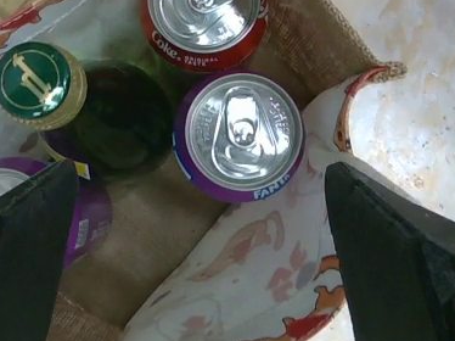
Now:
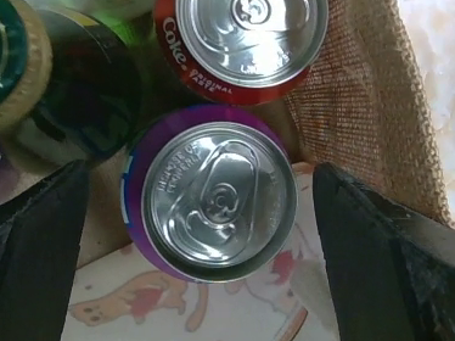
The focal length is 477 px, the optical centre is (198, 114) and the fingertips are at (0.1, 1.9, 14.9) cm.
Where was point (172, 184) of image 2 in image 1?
[206, 136]
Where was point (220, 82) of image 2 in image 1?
[206, 55]
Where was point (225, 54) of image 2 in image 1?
[200, 35]
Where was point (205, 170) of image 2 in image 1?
[223, 116]
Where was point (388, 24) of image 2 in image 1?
out of view
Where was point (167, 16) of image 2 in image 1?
[152, 31]
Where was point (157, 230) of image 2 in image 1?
[211, 170]
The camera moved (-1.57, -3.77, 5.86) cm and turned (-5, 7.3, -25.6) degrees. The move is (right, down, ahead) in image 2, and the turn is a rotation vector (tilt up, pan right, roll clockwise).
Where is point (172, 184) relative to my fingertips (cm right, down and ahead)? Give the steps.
In image 1: (206, 136)
Lens distortion: small
Without the rotation = (206, 136) rotated by (5, -7.3, 25.6) degrees = (146, 84)
Shift in y = 84 − 184 = -100 px
Pixels from centre = 84 − 114 = -30 px
Depth = (focal length × move down − pixels from centre × move ahead) ÷ shift = (477 × (-3.77) − (-30) × 5.86) ÷ (-100) = (-1798.29 − (-175.8)) ÷ (-100) = -1622.49 ÷ (-100) = 16.2 cm
Right of the camera = (x − centre x) × depth ÷ focal length = (172 − 198) × 16.2 ÷ 477 = -0.9 cm
Down from the camera = (y − centre y) × depth ÷ focal length = (184 − 114) × 16.2 ÷ 477 = 2.4 cm
Offset = (right, down, depth) − fingertips = (-0.9, 2.4, 16.2) − (0.1, 1.9, 14.9) = (-1.0, 0.5, 1.3) cm
Would the fingertips close on that exact spot? maybe
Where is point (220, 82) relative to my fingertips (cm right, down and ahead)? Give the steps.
In image 1: (206, 55)
Lens distortion: small
Without the rotation = (206, 55) rotated by (5, -7.3, 25.6) degrees = (181, 9)
Shift in y = 9 − 82 = -73 px
Pixels from centre = 9 − 114 = -105 px
Depth = (focal length × move down − pixels from centre × move ahead) ÷ shift = (477 × (-3.77) − (-105) × 5.86) ÷ (-73) = (-1798.29 − (-615.3)) ÷ (-73) = -1182.99 ÷ (-73) = 16.2 cm
Right of the camera = (x − centre x) × depth ÷ focal length = (220 − 198) × 16.2 ÷ 477 = 0.7 cm
Down from the camera = (y − centre y) × depth ÷ focal length = (82 − 114) × 16.2 ÷ 477 = -1.1 cm
Offset = (right, down, depth) − fingertips = (0.7, -1.1, 16.2) − (0.1, 1.9, 14.9) = (0.6, -3.0, 1.3) cm
Would the fingertips close on that exact spot? no
